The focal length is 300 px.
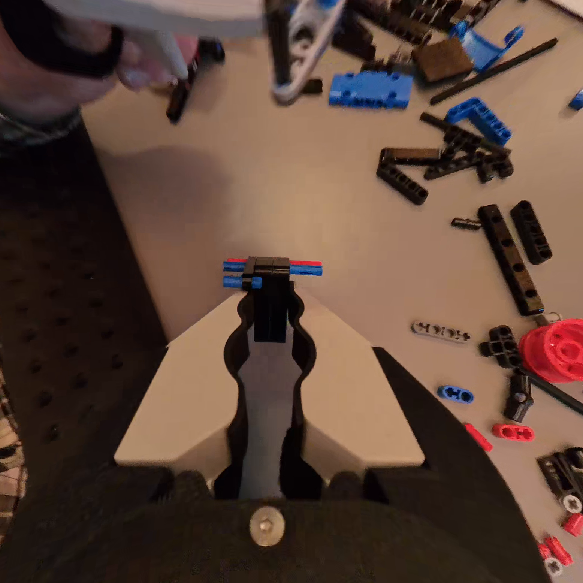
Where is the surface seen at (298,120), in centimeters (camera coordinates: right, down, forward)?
(0.3, -12.7, 24.3)

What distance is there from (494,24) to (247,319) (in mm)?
301

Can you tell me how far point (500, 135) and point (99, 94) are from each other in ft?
0.82

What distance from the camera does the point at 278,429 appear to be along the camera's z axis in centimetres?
16.8

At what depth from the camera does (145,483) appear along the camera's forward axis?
53 millimetres

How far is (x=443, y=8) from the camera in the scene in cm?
26.3

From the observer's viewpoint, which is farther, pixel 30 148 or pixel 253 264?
pixel 30 148

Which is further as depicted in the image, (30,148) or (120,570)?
(30,148)

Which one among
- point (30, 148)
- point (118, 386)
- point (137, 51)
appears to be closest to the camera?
point (137, 51)

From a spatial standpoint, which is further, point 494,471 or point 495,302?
point 495,302

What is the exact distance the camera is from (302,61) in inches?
9.34

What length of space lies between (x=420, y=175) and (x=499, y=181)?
0.157ft

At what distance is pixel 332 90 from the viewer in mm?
239

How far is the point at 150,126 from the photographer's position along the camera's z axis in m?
0.25

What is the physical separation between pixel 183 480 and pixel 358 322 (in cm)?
14.8

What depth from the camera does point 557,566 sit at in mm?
137

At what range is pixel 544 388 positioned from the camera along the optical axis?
0.541 feet

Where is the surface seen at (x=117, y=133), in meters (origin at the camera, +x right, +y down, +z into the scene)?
(-0.146, -0.129, 0.253)

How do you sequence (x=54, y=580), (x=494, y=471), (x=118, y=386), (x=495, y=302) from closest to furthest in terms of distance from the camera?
1. (x=54, y=580)
2. (x=494, y=471)
3. (x=118, y=386)
4. (x=495, y=302)

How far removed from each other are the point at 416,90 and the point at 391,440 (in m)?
0.26

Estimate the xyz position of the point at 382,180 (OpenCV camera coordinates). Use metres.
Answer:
(0.060, -0.073, 0.220)

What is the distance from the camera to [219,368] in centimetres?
8.3

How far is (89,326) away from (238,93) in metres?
0.21
